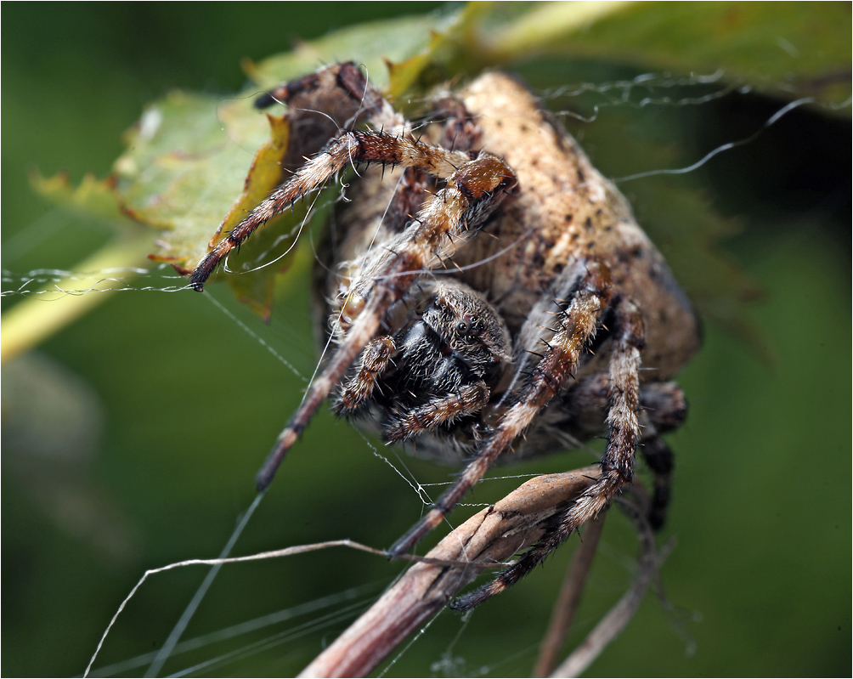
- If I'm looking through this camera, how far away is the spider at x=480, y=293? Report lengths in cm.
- 3.4 cm
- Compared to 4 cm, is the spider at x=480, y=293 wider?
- nope
